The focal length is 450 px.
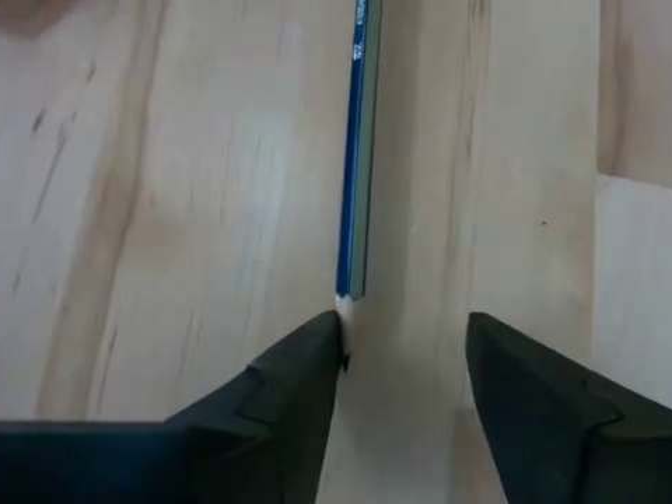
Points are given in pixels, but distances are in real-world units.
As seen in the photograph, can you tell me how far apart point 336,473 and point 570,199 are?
0.098m

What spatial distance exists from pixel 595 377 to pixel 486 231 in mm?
58

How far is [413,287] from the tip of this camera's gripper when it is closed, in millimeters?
14

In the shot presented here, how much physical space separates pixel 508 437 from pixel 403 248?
0.176ft

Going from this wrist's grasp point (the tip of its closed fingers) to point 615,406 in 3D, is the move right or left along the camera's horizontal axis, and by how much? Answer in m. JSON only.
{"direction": "right", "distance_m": 0.021}

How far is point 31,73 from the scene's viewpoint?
4.56 inches

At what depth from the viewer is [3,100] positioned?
0.376 feet

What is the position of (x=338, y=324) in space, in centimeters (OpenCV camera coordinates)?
(0.1, 1.7, 10.7)

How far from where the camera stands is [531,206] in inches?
4.90

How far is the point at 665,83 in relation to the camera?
0.137m

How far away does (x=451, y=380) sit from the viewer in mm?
114

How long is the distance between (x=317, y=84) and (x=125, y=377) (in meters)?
0.087

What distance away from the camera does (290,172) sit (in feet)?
0.390

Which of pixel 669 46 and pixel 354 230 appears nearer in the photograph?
pixel 354 230

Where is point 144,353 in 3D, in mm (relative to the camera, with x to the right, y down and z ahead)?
(-45, 24, 109)

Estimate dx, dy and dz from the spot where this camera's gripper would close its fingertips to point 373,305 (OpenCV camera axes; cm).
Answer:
(-0.9, -0.7, 0.6)

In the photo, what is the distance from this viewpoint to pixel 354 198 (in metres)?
0.113

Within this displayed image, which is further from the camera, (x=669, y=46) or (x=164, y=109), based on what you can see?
(x=669, y=46)

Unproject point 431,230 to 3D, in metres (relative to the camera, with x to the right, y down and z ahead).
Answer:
(0.026, -0.006, 0.120)

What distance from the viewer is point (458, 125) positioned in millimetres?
126

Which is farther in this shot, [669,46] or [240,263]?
[669,46]

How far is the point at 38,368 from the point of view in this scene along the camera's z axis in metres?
0.106

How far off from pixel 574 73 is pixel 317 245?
3.76 inches

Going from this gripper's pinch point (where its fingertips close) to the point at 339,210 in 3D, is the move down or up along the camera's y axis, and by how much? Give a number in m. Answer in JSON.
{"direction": "up", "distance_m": 0.031}

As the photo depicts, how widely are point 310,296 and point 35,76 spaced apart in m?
0.086
